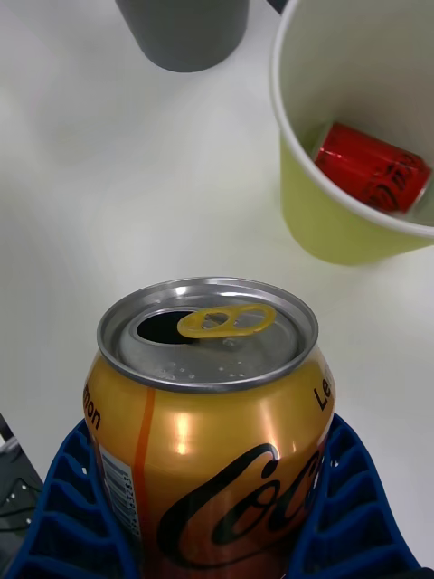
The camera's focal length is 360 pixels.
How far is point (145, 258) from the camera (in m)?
0.450
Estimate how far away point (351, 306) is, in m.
0.414
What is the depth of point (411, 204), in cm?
36.5
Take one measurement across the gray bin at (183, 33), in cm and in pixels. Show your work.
Actual size ~ 13.9 cm
Edge pixels: (134, 36), (242, 36)
Apparent size = 242 - 134 = 108 px
